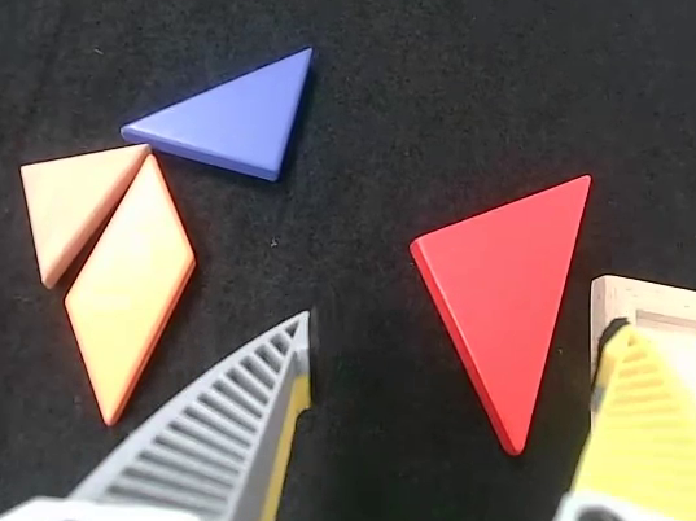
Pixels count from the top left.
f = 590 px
Operator: Which sits in front relative to the camera, the spot at (625,18) or the peach triangle @ (71,202)?
Robot: peach triangle @ (71,202)
Operator: I want to know how far the peach triangle @ (71,202) is from the spot at (33,385). Answer in cm. Just the number.
Robot: 5.0
Operator: The violet triangle @ (227,117) is how far from the camera? Answer in cm. Just the number.
Robot: 18.5
Operator: Is the orange parallelogram @ (130,287) further back in the scene than the tray @ (687,305)?
Robot: No
Operator: Can you estimate how far the violet triangle @ (227,117) is from the orange parallelogram @ (130,287)? Answer in cm. Just the number.
Robot: 6.1
Operator: How far is the spot at (227,392) from where the picture was taken? Answer in cm. Just the number.
Robot: 10.8
Operator: I'd like the distance from the camera to the red triangle @ (506,294). Answer in cm. Just the number.
Robot: 17.6
